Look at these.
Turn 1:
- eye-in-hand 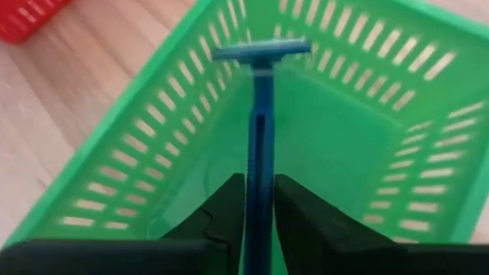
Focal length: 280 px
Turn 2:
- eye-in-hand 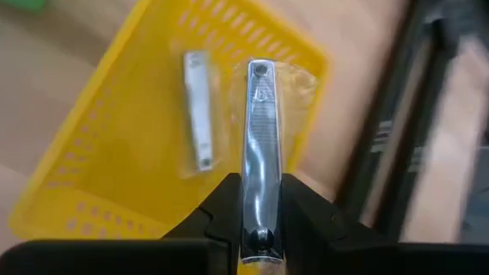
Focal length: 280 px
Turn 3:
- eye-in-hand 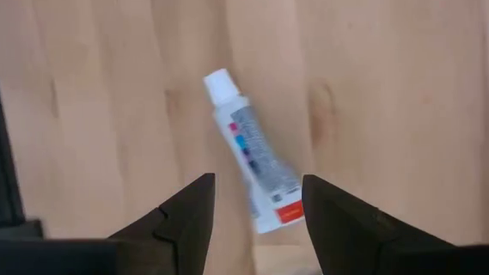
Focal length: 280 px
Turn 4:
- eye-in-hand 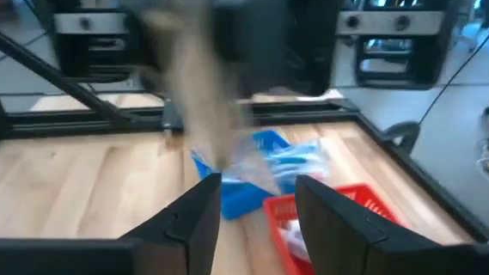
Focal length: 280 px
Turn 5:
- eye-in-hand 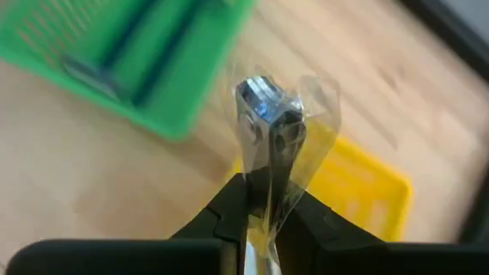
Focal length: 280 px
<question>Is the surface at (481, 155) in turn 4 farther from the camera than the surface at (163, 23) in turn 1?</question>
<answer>yes</answer>
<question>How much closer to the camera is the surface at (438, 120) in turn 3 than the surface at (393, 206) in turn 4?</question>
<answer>11.0 inches</answer>
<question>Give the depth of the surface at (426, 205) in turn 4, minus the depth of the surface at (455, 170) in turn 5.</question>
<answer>6.6 inches</answer>
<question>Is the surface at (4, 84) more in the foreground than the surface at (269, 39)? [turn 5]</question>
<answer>yes</answer>
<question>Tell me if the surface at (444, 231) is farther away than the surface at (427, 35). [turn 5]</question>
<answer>no</answer>
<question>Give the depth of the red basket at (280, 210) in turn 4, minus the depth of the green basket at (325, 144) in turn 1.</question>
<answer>8.2 inches</answer>
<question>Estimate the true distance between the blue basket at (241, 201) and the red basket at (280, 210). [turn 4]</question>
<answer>roughly 2.1 inches</answer>
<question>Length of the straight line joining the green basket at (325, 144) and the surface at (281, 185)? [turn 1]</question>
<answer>roughly 2.5 inches</answer>
